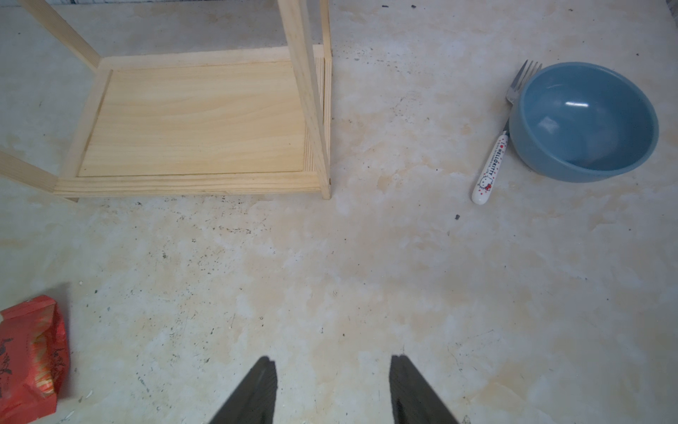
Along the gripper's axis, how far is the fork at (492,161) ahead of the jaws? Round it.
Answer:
19 centimeters ahead.
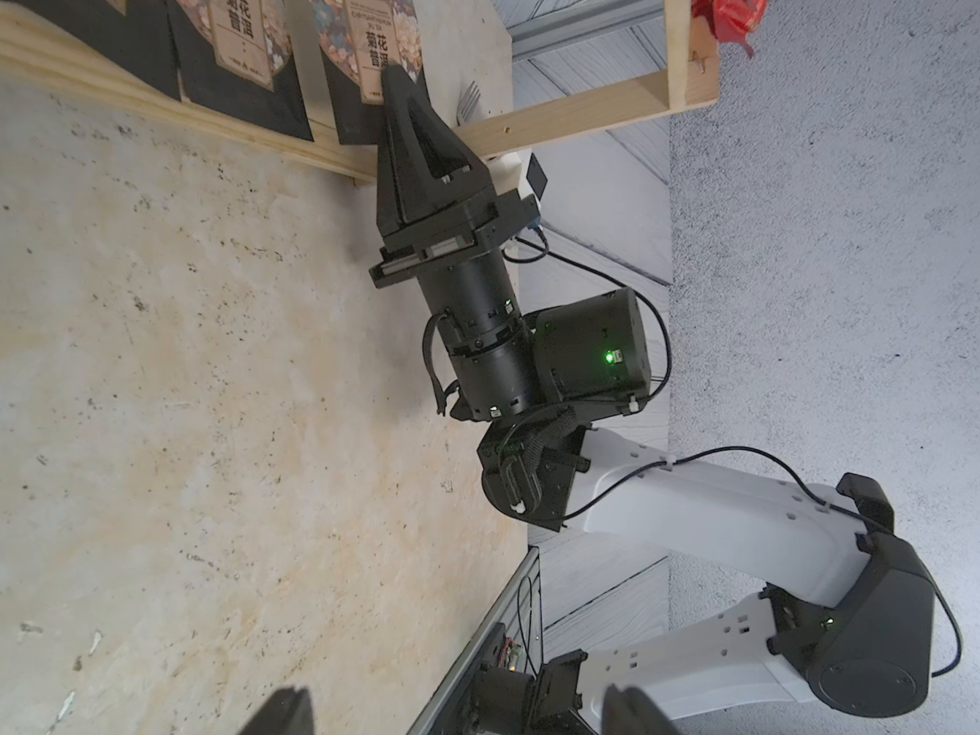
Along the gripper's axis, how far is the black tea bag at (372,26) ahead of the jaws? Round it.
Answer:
26 centimeters ahead.
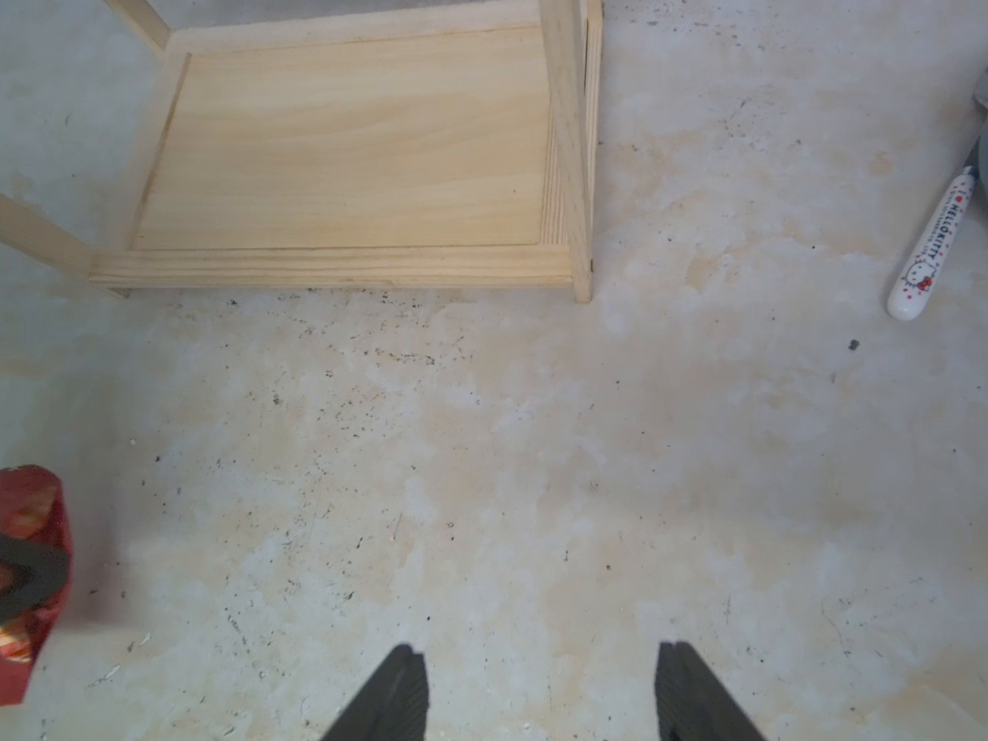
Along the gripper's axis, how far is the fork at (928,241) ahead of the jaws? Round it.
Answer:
18 centimeters ahead.
